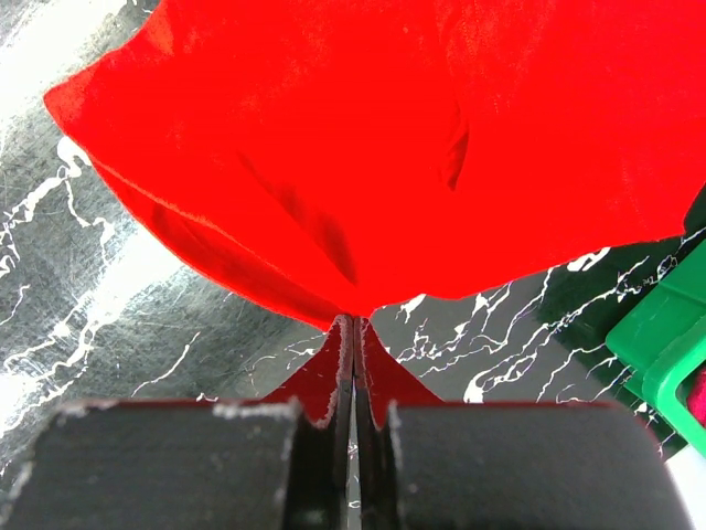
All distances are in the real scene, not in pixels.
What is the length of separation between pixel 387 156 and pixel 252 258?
8.5 centimetres

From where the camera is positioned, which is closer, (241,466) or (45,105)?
(241,466)

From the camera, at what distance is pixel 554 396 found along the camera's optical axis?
0.982 ft

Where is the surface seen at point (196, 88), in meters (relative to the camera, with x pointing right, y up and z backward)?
(-0.071, 0.080, -0.189)

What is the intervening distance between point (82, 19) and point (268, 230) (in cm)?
11.8

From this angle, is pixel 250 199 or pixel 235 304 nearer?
pixel 250 199

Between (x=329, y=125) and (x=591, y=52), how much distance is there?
5.63 inches

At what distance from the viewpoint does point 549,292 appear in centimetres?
27.1

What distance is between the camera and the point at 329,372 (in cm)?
9.5

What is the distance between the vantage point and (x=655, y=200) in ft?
0.829

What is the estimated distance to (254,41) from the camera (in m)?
0.187

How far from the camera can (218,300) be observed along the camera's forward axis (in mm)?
233

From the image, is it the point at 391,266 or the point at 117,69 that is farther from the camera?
the point at 391,266

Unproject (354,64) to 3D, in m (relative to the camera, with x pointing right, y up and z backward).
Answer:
(-0.001, 0.095, -0.199)

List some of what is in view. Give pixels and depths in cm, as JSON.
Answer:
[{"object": "cloth", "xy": [386, 144], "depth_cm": 21.3}]

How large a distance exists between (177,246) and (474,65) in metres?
0.172

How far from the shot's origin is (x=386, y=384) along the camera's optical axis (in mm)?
87

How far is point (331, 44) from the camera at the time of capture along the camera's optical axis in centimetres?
19.4
